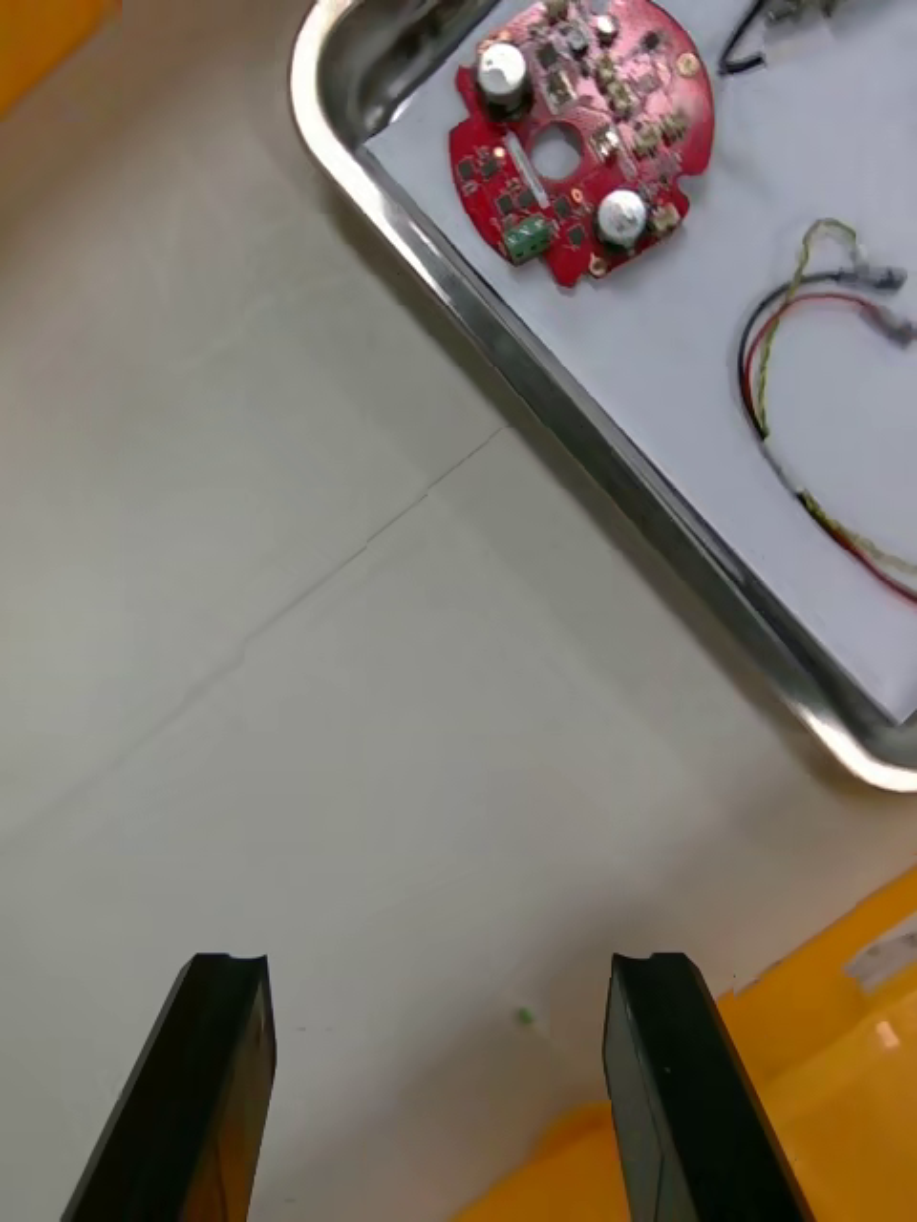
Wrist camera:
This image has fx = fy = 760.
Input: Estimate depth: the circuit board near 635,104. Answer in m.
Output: 0.253
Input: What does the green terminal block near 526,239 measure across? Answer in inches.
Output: 0.7
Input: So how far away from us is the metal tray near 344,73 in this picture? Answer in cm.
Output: 26.5
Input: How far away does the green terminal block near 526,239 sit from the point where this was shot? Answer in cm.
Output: 26.2
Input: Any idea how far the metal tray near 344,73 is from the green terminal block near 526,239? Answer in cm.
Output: 8.9
